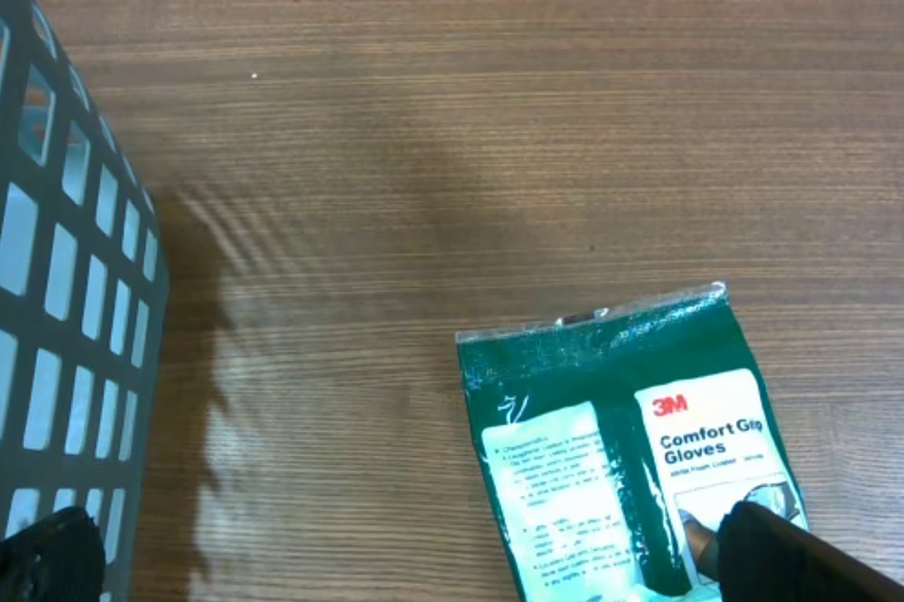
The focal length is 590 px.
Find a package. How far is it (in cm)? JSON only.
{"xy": [626, 429], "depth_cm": 25.9}
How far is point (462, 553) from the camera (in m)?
0.260
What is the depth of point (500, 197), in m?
0.306
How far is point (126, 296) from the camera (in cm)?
22.7
